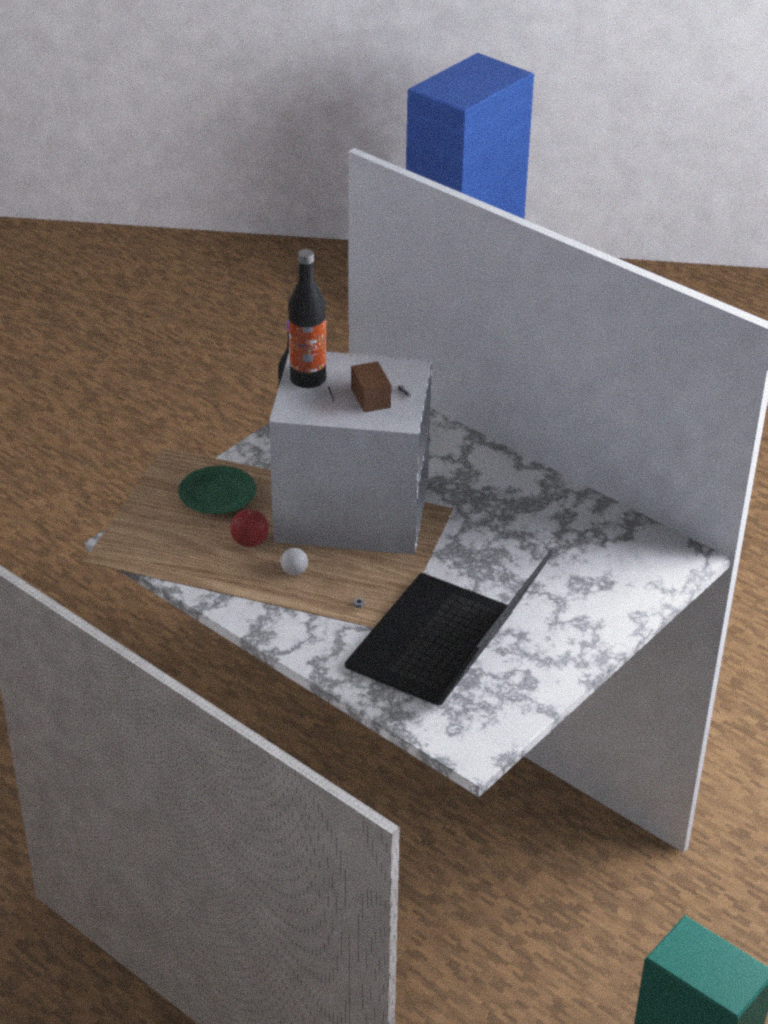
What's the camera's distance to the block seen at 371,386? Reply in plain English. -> Roughly 3.68 m from the viewpoint.
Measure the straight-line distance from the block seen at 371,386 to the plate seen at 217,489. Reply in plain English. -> Approximately 0.52 m.
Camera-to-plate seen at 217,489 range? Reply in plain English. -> The camera is 4.01 m from the plate seen at 217,489.
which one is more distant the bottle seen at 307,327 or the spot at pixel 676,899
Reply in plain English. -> The spot at pixel 676,899 is the more distant one.
